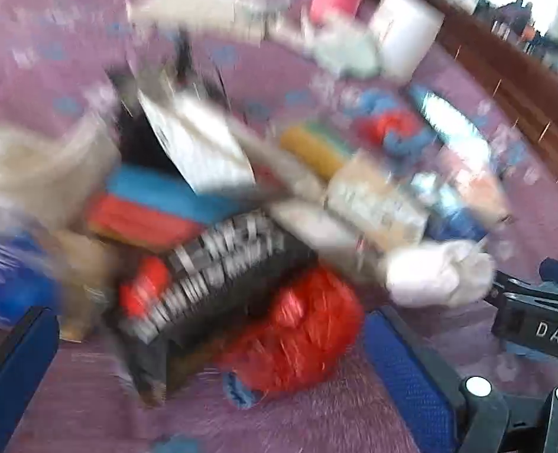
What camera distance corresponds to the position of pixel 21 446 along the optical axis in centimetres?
10.0

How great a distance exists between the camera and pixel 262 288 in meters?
0.12

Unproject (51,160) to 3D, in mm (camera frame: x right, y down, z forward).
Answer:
(-118, -34, 161)

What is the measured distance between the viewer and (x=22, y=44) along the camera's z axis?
298 millimetres

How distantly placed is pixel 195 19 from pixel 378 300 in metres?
0.42

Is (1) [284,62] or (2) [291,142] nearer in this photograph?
(2) [291,142]

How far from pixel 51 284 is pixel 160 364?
55 millimetres

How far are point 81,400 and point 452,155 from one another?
0.33 metres

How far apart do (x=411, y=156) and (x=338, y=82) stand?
0.13 metres

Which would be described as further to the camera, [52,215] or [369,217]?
[369,217]

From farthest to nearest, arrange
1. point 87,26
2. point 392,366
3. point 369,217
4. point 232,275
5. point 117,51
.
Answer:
point 87,26 → point 117,51 → point 369,217 → point 232,275 → point 392,366

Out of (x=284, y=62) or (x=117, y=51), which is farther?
(x=284, y=62)

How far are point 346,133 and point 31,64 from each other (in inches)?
12.44

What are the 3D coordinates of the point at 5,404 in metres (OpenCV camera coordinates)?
(-0.061, 0.044, 0.059)

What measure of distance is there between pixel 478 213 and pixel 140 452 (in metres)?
0.29

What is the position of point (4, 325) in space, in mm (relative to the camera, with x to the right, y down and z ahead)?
(-107, 43, 111)

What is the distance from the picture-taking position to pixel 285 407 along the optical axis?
0.15 metres

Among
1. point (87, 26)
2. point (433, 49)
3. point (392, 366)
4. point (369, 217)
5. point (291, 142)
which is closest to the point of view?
point (392, 366)

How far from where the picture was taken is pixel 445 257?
0.16m

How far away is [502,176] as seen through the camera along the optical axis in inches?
14.32

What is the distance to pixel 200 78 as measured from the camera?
21.5 cm

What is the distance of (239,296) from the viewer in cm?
12.1

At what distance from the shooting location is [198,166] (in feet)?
0.57
